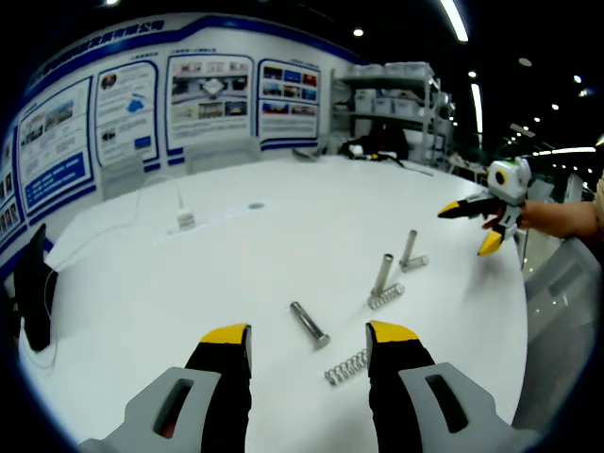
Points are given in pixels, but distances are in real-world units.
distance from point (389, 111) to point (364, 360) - 282.4 centimetres
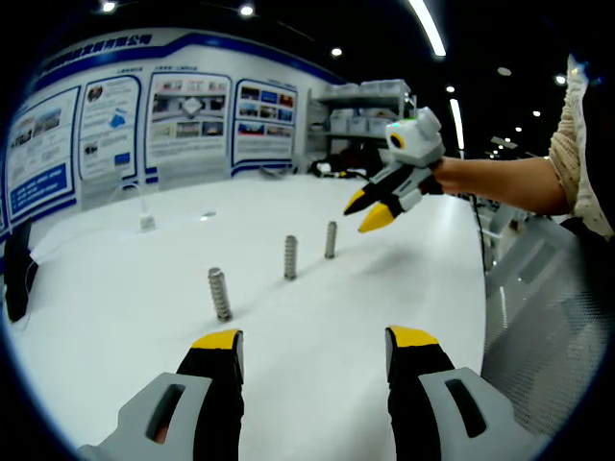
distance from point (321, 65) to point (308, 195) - 317.5 centimetres
